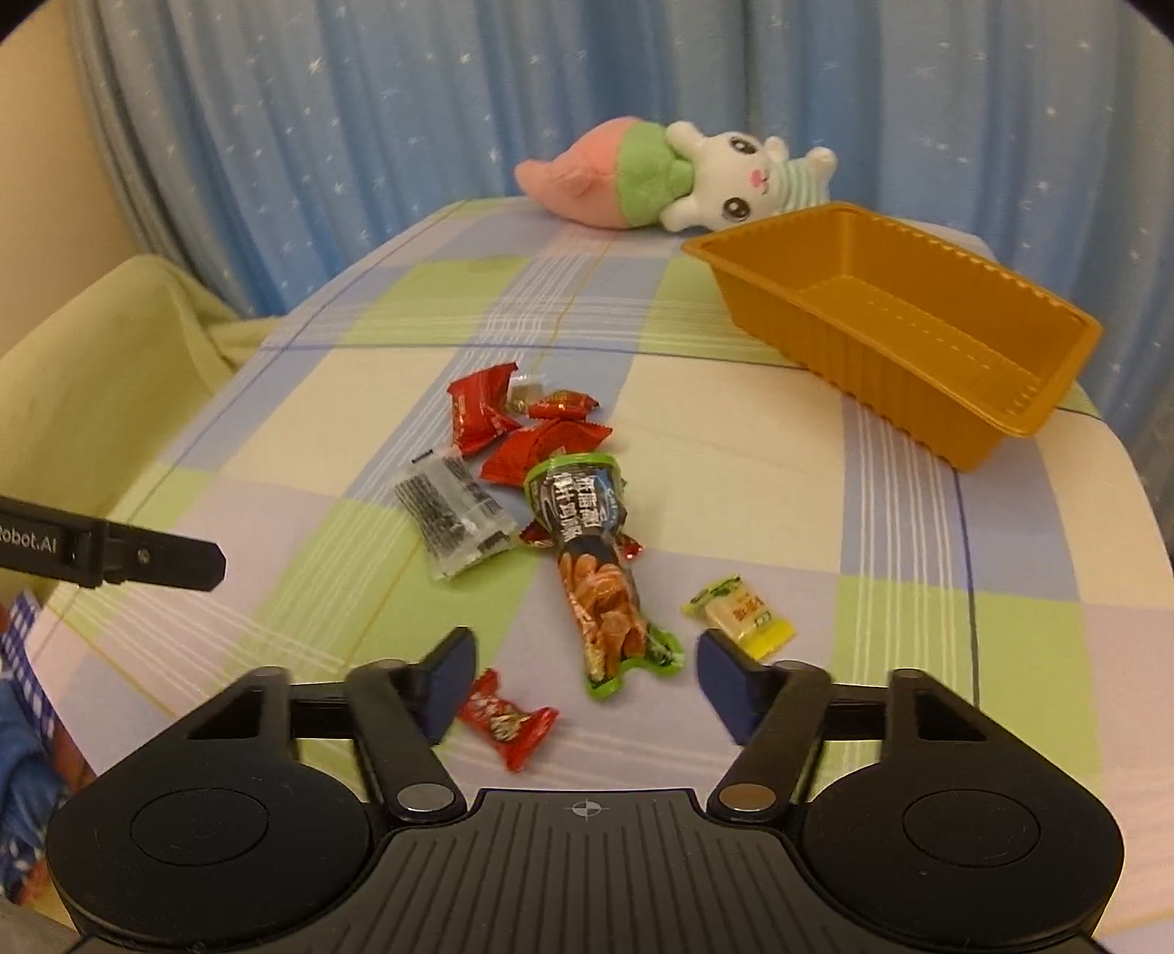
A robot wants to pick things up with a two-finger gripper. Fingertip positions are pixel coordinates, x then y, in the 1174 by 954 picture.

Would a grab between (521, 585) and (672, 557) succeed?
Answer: Yes

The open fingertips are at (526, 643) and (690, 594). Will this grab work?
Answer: Yes

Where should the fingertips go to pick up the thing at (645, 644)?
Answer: [[542, 595], [653, 563]]

